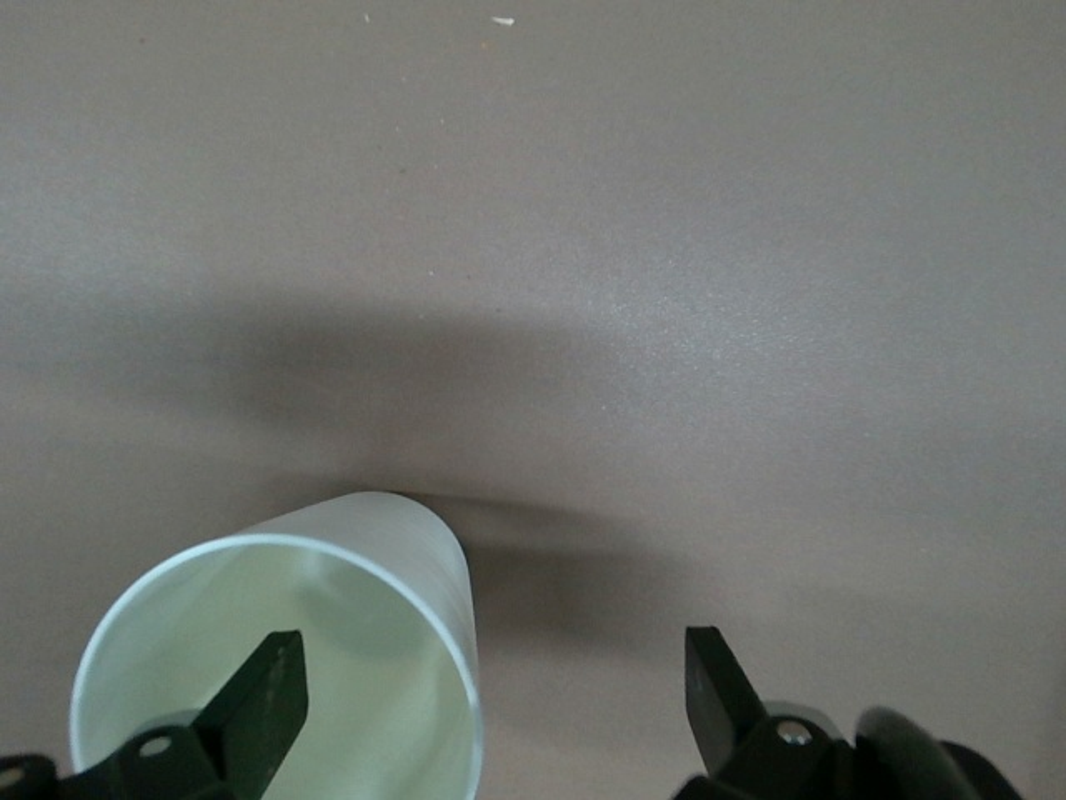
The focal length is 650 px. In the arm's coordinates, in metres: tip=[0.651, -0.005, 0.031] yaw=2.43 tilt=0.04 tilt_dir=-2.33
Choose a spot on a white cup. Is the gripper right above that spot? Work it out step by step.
White cup: at (302, 567)
Spot straight below the gripper: (494, 637)
Error right in the picture ≈ -0.060 m
Error up in the picture ≈ 0.007 m
Picture right, in the arm's axes = (cos(yaw), sin(yaw)) = (cos(2.43), sin(2.43)) = (-0.757, 0.653)
Picture up, in the arm's axes = (-sin(yaw), cos(yaw)) = (-0.653, -0.757)
Move = error right * picture right + error up * picture up = -0.060 * (-0.757, 0.653) + 0.007 * (-0.653, -0.757) = (0.041, -0.044) m
Goal = tip + move = (0.651, -0.005) + (0.041, -0.044) = (0.692, -0.049) m
Distance to move = sqrt(0.041^2 + (-0.044)^2) = 0.060 m
Lined up (within 0.02 m)? 0.060 >= 0.02, so no
